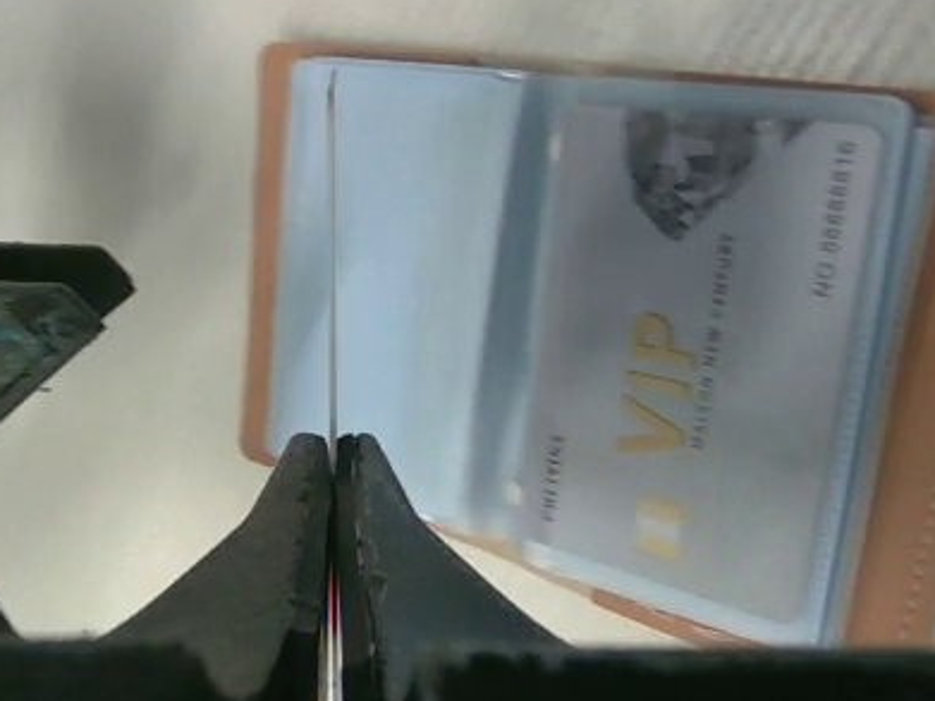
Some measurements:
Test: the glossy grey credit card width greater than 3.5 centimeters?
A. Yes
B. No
A. Yes
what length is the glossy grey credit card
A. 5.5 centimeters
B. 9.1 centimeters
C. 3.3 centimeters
B. 9.1 centimeters
